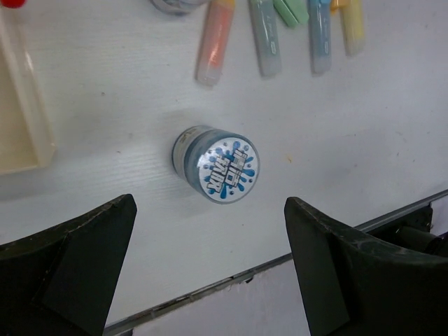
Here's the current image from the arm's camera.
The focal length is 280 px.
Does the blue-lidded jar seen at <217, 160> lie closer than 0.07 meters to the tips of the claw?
No.
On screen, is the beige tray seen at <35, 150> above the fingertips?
Yes.
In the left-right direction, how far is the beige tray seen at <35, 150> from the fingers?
Roughly 4.4 inches to the left for the beige tray seen at <35, 150>.
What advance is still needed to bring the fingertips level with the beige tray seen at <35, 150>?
That'd be 1.5 inches.
